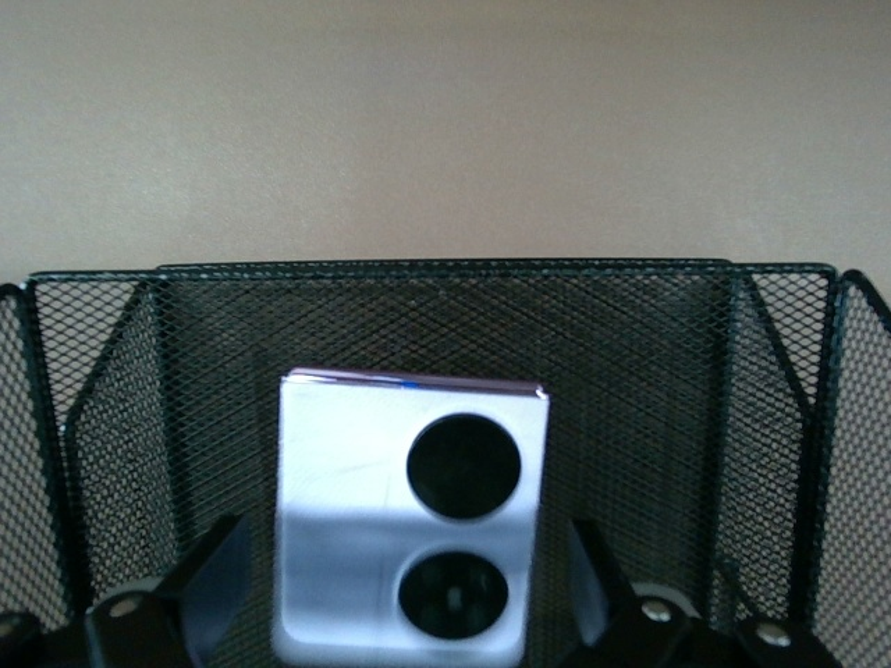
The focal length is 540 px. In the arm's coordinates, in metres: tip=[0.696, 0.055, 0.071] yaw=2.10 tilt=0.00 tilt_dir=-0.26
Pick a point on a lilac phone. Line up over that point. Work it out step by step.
Lilac phone: pixel (405, 519)
Going straight down, the gripper lands at: (413, 532)
Offset right in the picture ≈ -0.002 m
Offset up in the picture ≈ 0.010 m
Picture right, in the arm's axes = (cos(yaw), sin(yaw)) = (cos(2.10), sin(2.10)) = (-0.505, 0.863)
Picture up, in the arm's axes = (-sin(yaw), cos(yaw)) = (-0.863, -0.505)
Move = offset right × picture right + offset up × picture up = -0.002 × (-0.505, 0.863) + 0.010 × (-0.863, -0.505) = (-0.008, -0.007) m
Goal = tip + move = (0.696, 0.055) + (-0.008, -0.007) = (0.688, 0.048) m
Distance to move = √((-0.008)² + (-0.007)²) = 0.011 m
Lined up already (within 0.02 m)? 0.011 < 0.02, so yes
